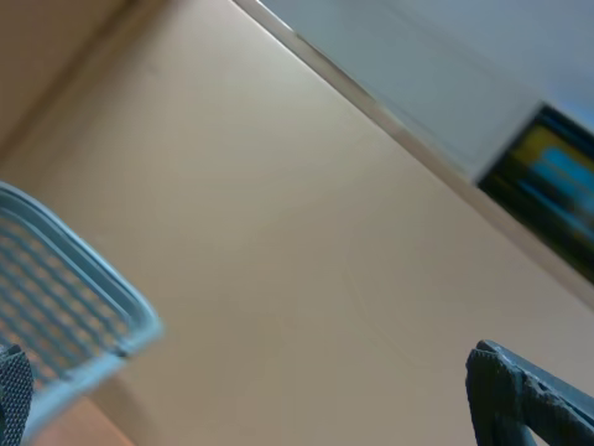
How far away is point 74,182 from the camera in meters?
0.77

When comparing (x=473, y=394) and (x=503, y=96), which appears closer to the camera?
(x=473, y=394)

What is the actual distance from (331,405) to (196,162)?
52.4 cm

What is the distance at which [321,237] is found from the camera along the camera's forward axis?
77.1 centimetres

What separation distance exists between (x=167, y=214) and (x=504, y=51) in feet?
7.81

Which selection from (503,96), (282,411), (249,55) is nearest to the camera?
(282,411)

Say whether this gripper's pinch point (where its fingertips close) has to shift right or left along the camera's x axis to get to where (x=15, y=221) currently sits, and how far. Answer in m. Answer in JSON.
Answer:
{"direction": "left", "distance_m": 0.387}

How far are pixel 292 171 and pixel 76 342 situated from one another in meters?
0.47

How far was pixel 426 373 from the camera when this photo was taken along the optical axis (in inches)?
29.62

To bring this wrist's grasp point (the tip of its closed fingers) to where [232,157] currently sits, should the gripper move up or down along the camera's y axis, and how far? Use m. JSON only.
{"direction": "up", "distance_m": 0.161}

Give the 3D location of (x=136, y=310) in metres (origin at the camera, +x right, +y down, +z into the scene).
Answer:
(-0.223, 0.121, 0.539)

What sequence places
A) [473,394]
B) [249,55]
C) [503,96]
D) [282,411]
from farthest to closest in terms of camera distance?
[503,96], [249,55], [282,411], [473,394]

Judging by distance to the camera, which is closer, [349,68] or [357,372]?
[357,372]

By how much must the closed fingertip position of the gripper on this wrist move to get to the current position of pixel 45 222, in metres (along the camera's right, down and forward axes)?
(-0.350, -0.035, 0.445)

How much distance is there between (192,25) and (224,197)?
0.36 metres

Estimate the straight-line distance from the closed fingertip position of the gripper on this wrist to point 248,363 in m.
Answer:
0.70

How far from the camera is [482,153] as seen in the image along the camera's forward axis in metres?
2.56

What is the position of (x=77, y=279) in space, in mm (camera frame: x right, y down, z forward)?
(-311, 80, 540)

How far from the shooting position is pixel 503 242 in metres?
0.78

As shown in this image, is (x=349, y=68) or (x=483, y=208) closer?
(x=483, y=208)

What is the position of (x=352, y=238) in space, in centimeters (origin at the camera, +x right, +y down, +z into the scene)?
(10.1, 2.9, 77.2)

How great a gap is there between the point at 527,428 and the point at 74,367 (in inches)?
22.93

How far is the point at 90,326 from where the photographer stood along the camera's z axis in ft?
1.74

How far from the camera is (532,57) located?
231.1cm

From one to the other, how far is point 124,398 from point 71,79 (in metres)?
0.61

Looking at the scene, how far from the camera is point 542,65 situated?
2312 mm

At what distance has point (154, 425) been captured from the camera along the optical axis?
72.9 cm
